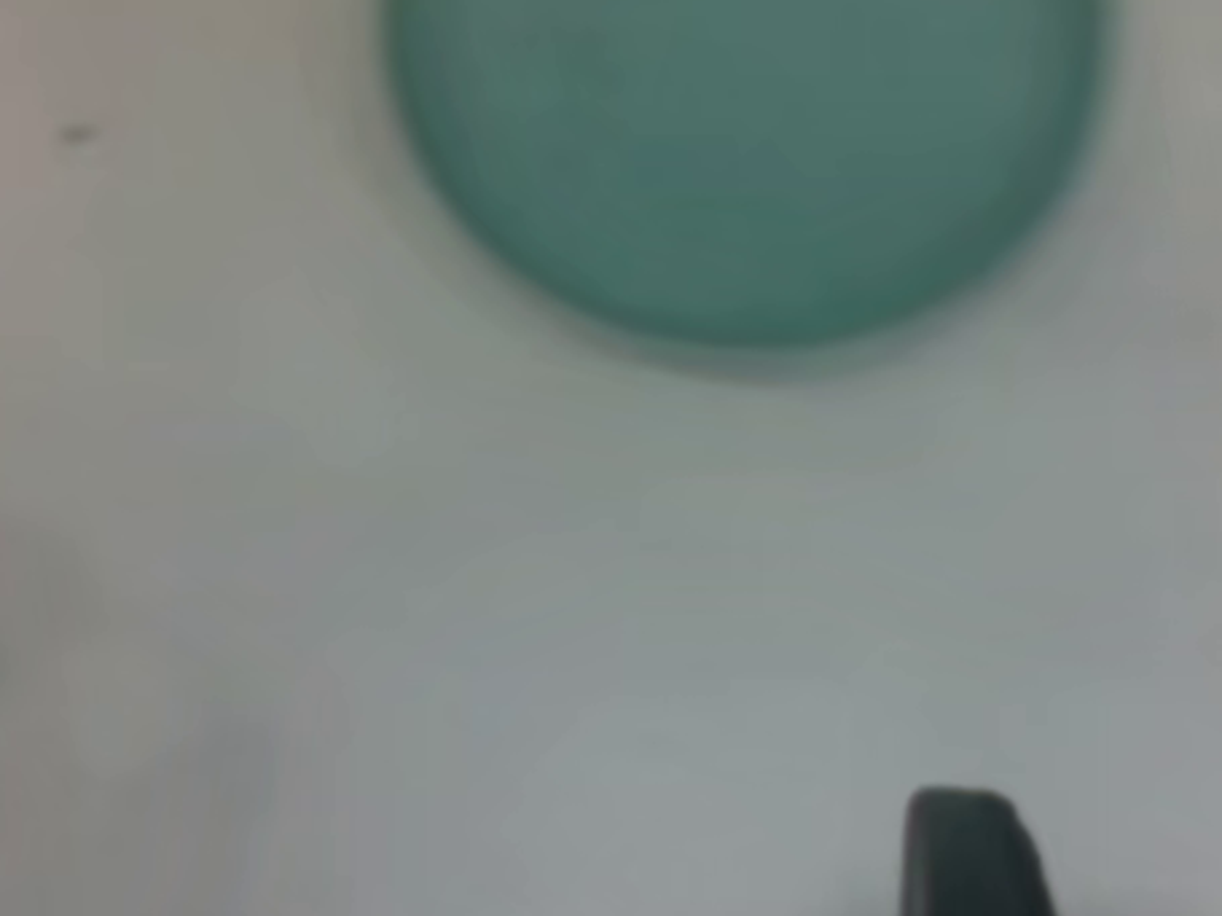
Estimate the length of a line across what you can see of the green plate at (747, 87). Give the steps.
Actual size ≈ 19.8 cm
Edge pixels: (396, 96), (1097, 96)
Apparent size = 1097 - 396 = 701 px
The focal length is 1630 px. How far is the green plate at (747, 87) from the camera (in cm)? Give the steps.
Depth = focal length × actual size / apparent size = 1630 × 19.8 / 701 = 46.0 cm
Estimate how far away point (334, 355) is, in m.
0.460
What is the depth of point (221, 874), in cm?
42.4
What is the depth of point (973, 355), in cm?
44.9
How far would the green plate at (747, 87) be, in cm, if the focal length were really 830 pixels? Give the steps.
Depth = focal length × actual size / apparent size = 830 × 19.8 / 701 = 23.4 cm
